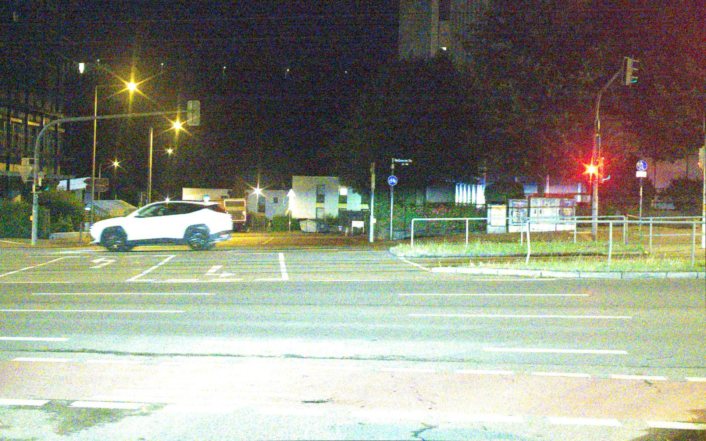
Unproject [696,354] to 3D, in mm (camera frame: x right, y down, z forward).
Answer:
(3712, 1477, 13516)

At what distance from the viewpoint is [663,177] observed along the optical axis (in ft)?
204

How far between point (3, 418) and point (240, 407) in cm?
174

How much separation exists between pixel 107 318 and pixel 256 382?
5899 mm

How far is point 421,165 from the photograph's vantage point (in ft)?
191

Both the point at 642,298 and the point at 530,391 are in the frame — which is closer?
the point at 530,391

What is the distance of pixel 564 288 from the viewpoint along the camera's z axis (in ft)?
69.8

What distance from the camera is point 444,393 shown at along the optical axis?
1039 cm

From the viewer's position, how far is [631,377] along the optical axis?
38.6 feet

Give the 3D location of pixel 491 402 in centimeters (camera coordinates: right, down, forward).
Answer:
(111, 147, 998)

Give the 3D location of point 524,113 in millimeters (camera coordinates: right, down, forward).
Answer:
(6982, -4120, 50647)

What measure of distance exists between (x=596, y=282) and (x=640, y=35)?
3478 cm

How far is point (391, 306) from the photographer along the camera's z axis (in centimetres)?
1849

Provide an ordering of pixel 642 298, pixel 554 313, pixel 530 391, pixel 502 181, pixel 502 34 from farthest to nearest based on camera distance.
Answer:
pixel 502 181, pixel 502 34, pixel 642 298, pixel 554 313, pixel 530 391

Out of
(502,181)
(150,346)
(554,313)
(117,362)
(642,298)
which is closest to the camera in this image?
(117,362)

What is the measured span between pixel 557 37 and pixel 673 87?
526cm

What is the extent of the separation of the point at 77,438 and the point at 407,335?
703cm

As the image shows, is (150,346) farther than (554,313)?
No

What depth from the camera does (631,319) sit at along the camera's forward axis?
16904mm

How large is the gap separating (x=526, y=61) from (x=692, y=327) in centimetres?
3648

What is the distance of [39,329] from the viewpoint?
49.1 ft

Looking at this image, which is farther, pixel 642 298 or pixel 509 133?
pixel 509 133

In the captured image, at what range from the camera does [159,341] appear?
13.8 meters
